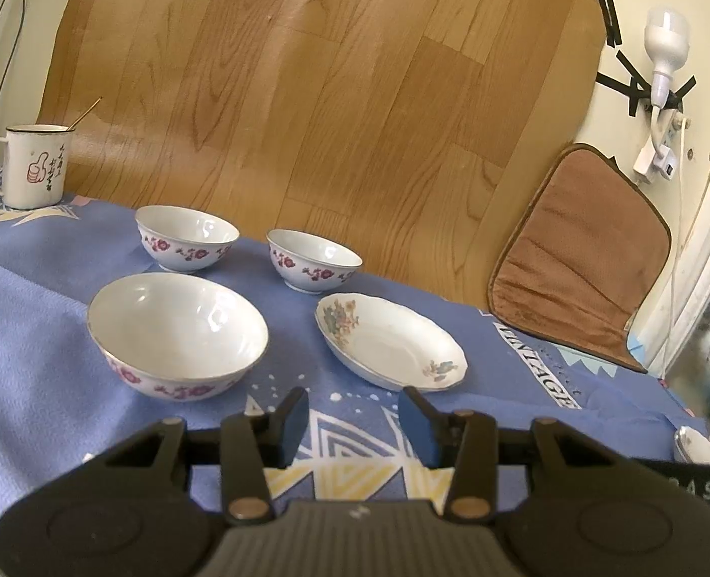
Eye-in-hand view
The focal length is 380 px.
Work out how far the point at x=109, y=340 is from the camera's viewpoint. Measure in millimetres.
143 mm
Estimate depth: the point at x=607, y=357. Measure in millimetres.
486 mm
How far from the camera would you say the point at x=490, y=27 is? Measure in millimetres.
383 mm
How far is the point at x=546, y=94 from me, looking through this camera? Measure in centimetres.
42.7 cm
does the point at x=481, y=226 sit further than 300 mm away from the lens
Yes
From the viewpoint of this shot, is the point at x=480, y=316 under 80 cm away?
Yes
